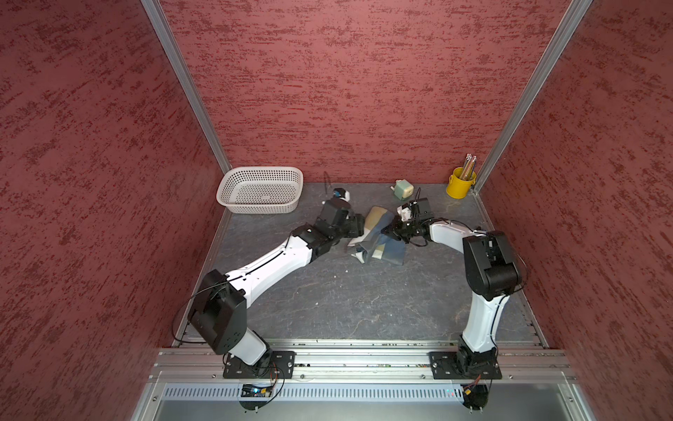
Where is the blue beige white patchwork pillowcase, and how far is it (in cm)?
(372, 243), 93.5 cm
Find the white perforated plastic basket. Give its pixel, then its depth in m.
(273, 188), 1.211 m
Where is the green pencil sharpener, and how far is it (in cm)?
(402, 189), 112.3 cm
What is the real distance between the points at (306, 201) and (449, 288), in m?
0.69
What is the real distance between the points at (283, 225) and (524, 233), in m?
0.94
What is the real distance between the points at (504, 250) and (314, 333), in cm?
60.1
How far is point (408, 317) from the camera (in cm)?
85.0
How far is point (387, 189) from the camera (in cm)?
122.3
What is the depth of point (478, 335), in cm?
61.7
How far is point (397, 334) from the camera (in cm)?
81.5
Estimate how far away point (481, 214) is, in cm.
115.4
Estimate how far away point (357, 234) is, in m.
0.74
